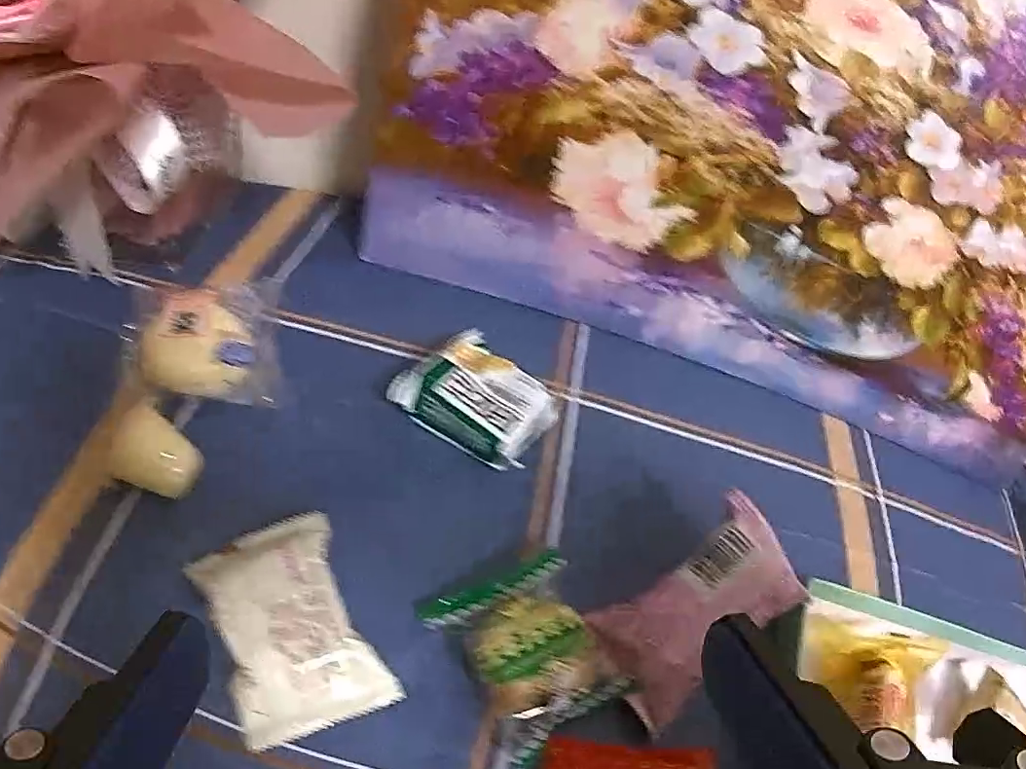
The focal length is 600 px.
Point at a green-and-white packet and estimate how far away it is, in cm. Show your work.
Position in the image: (475, 399)
Endpoints: (422, 357), (531, 445)
Size in the image = sqrt((531 - 422)^2 + (445 - 357)^2) = 140 px
True size ≈ 7.2 cm
Depth = focal length * true size / size in the image = 600 * 7.2 / 140 = 30.9 cm
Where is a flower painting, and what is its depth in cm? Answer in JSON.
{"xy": [767, 102], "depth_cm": 26.7}
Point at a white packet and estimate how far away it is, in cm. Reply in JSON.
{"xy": [295, 628], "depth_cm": 22.4}
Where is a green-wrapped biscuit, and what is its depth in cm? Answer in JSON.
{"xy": [529, 647], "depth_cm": 23.0}
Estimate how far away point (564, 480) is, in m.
0.31
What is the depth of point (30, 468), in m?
0.26
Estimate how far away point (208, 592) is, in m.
0.23
